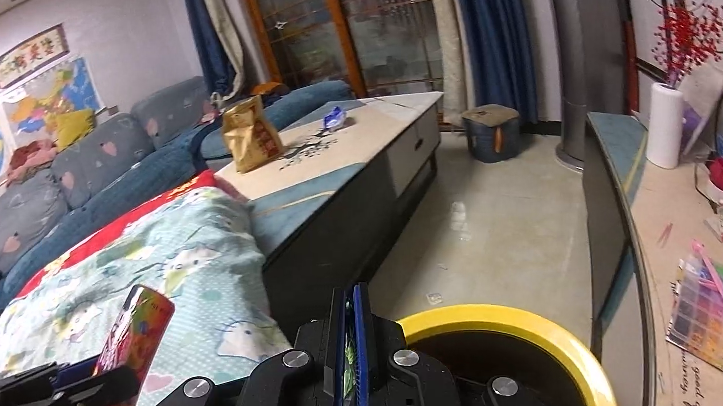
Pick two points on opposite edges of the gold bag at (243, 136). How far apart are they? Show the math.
Real span ≈ 17.9 cm
Opposite edges: (226, 144), (271, 124)
Span in pixels = √((271 − 226)² + (144 − 124)²) = 49 px
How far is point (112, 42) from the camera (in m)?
2.132
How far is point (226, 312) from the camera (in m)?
0.306
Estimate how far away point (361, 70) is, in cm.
230.4
